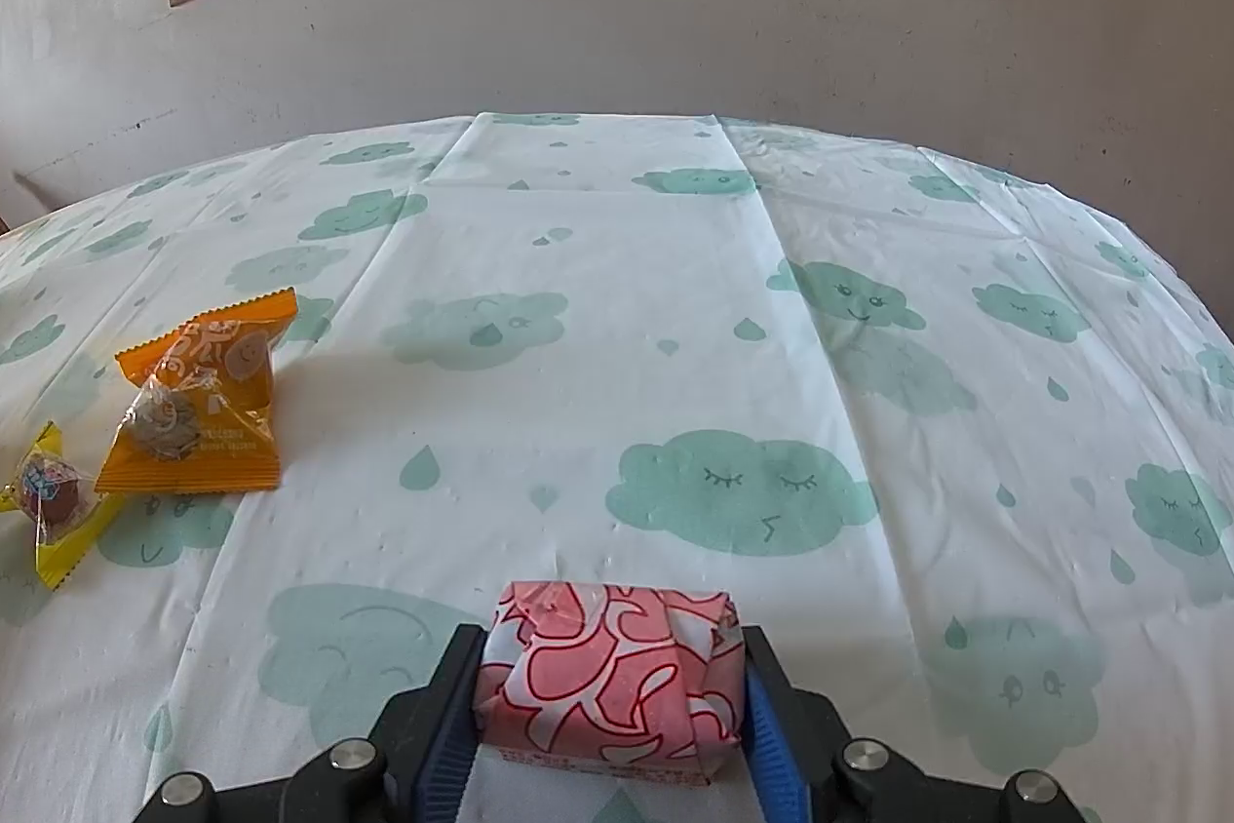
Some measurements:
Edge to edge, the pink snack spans 4.7cm.
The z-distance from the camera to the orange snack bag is 14.8cm.
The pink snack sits 9.7cm from the camera.
